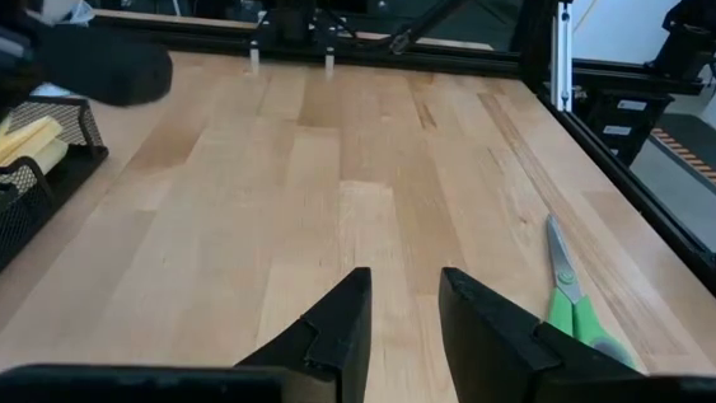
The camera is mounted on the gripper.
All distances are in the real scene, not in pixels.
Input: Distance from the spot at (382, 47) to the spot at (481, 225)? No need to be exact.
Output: about 15 in
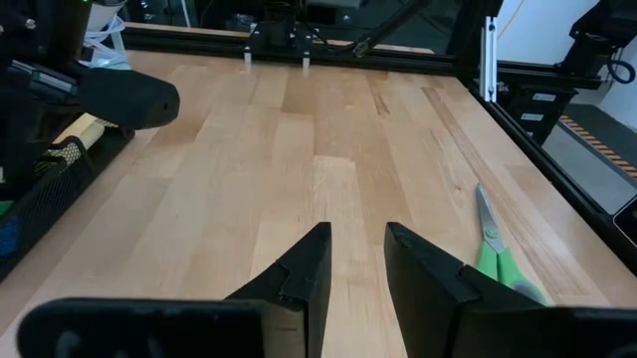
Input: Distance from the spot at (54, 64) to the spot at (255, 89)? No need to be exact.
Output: about 13 in
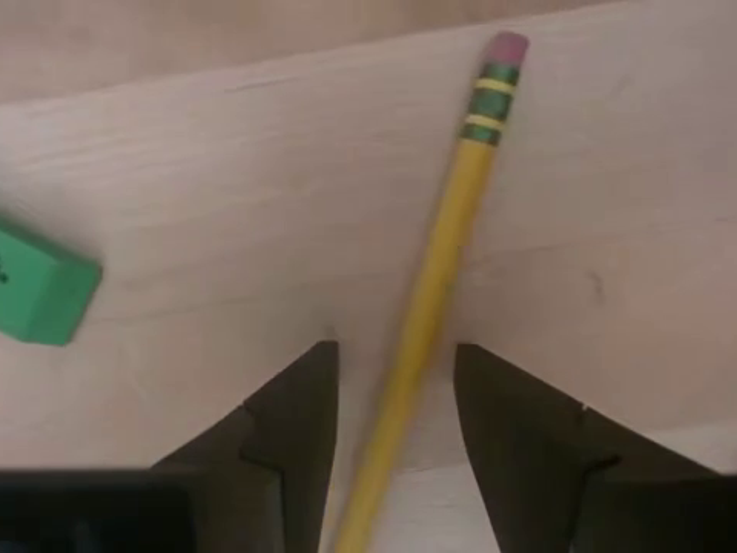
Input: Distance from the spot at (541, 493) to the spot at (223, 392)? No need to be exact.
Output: about 3 in
